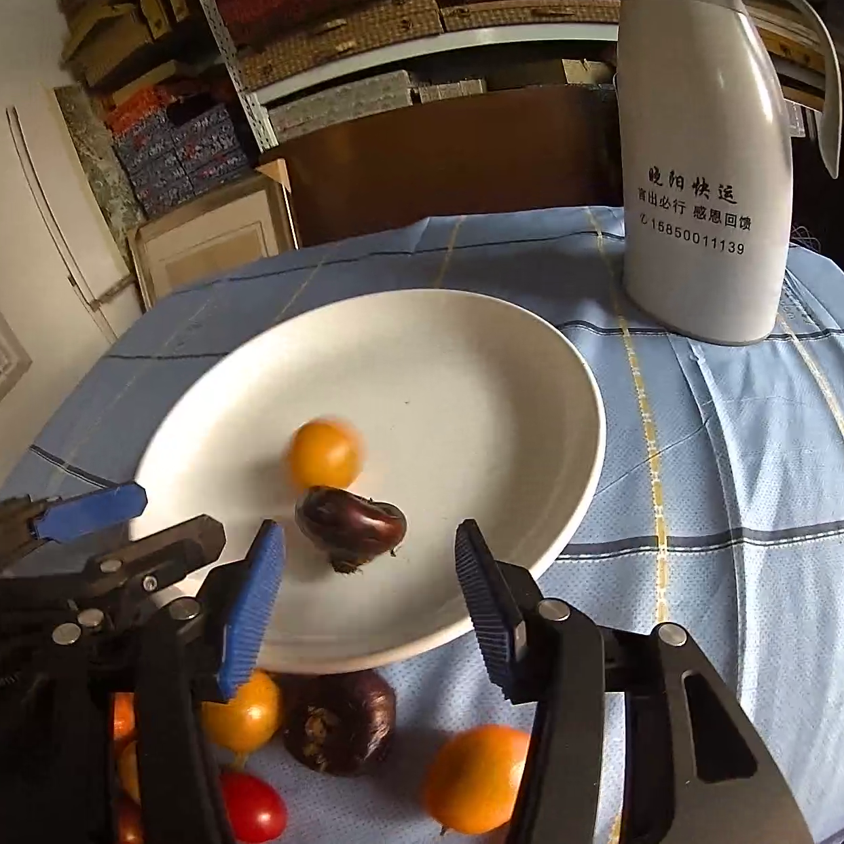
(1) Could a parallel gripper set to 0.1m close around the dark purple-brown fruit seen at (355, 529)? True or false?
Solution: True
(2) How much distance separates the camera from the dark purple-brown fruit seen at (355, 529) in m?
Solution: 0.158
